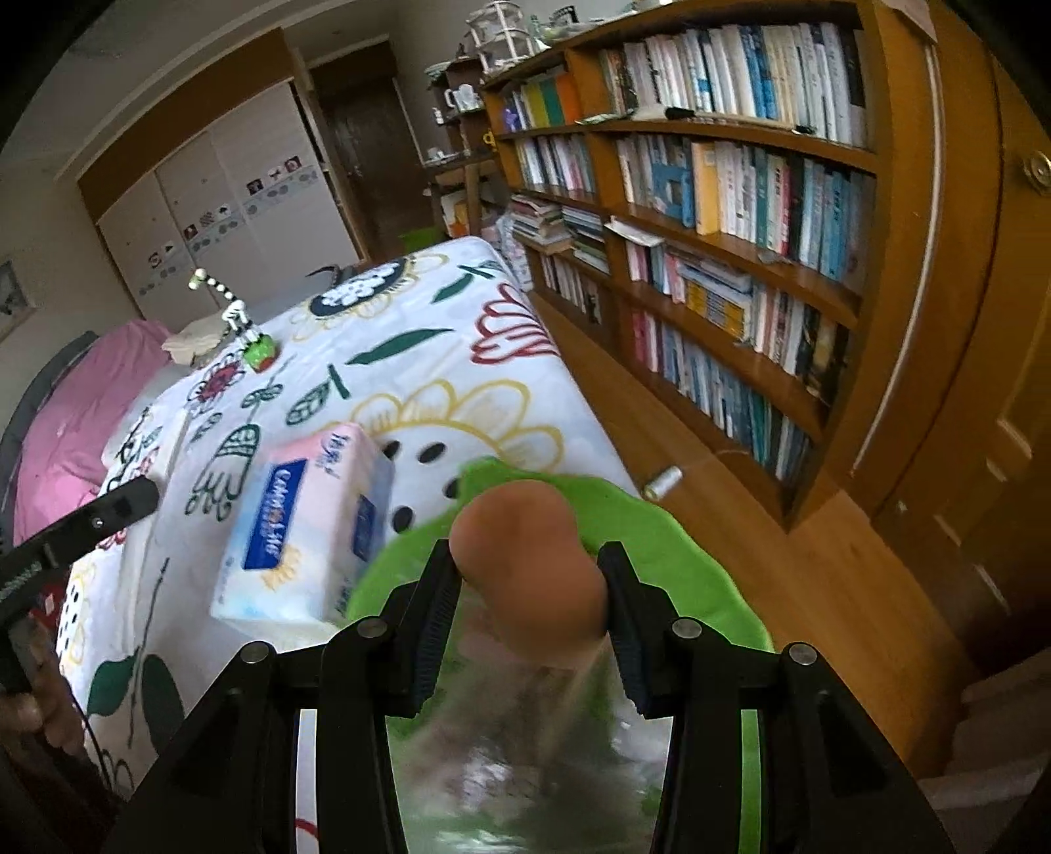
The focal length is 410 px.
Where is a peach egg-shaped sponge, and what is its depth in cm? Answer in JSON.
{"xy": [516, 546], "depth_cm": 10.2}
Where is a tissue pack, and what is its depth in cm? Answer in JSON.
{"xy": [308, 526], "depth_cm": 18.2}
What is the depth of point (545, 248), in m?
1.434
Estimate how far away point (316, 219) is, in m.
2.789
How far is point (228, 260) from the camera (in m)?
2.628
